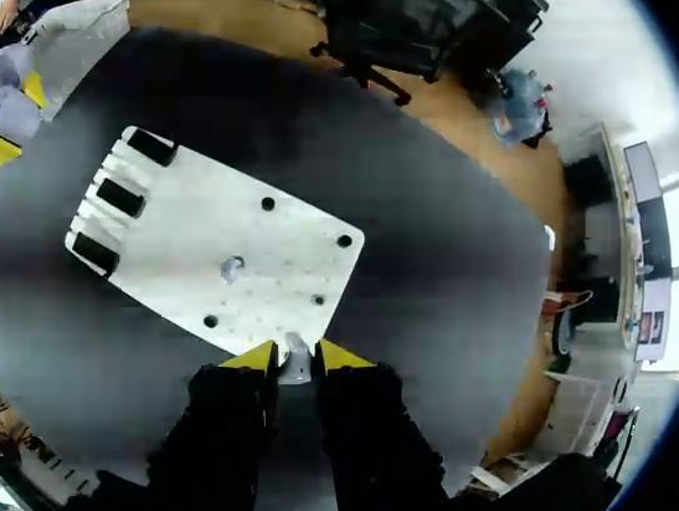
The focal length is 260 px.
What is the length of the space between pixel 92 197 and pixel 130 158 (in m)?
0.062

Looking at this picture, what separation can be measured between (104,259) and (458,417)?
0.462m

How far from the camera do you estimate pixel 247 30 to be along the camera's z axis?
1.070 metres

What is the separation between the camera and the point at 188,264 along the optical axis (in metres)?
0.212

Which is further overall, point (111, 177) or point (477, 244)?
point (477, 244)

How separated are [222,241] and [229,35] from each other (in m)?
1.598

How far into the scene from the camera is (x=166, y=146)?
0.632ft

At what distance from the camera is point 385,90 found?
122.7 centimetres

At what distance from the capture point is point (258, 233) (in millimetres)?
235

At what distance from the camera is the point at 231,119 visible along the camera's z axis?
24.3 cm

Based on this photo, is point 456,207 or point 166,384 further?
point 456,207

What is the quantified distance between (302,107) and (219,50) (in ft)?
0.518

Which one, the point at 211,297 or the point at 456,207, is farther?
the point at 456,207

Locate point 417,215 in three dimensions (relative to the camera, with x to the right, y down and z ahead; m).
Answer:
(0.092, -0.045, 0.295)

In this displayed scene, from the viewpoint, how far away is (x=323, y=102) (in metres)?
0.277

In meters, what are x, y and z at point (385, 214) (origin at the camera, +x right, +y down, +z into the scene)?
(0.051, -0.044, 0.282)

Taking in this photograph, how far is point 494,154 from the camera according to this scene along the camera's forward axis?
143.5cm
